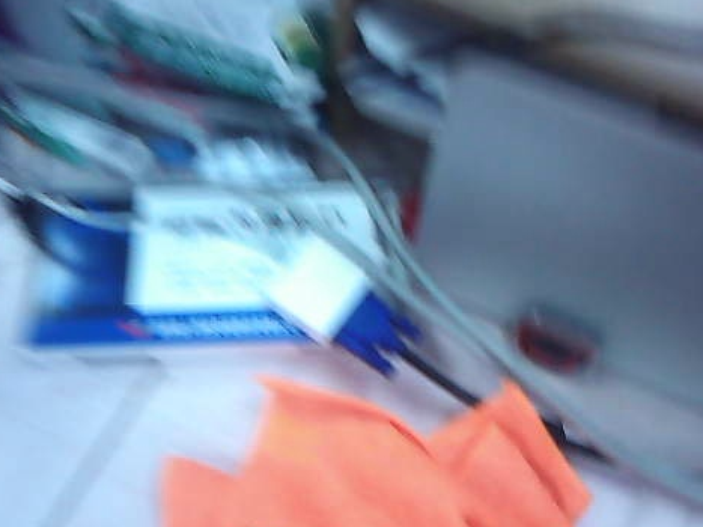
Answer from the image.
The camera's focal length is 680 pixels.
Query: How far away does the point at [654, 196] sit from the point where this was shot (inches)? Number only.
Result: 10.4
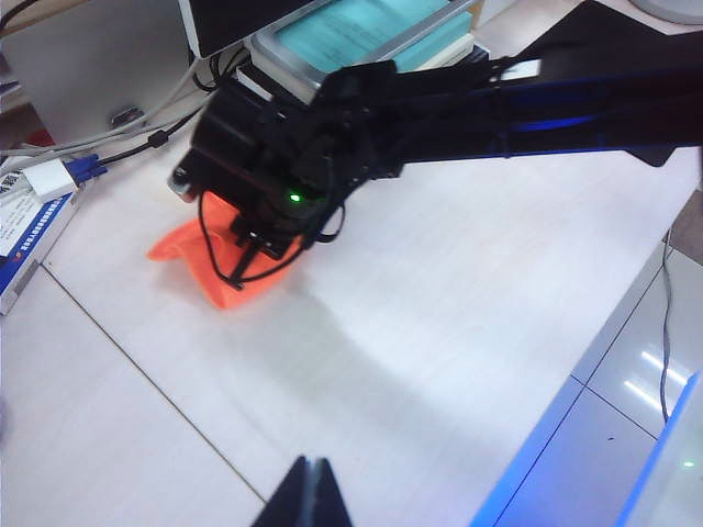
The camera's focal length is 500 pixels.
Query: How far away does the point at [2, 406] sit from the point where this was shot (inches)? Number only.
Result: 17.9
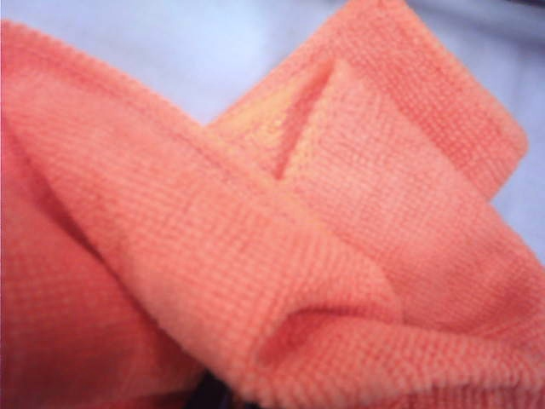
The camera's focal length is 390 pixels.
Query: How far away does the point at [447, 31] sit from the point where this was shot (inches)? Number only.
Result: 5.1
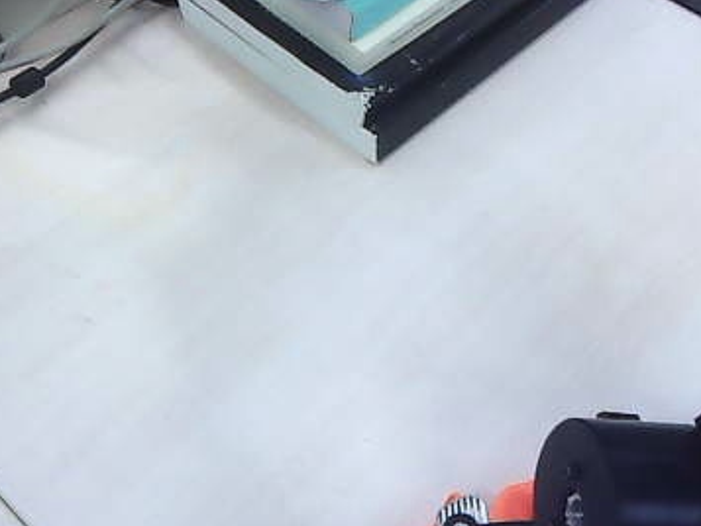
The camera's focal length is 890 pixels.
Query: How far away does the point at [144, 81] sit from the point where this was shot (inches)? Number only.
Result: 26.3
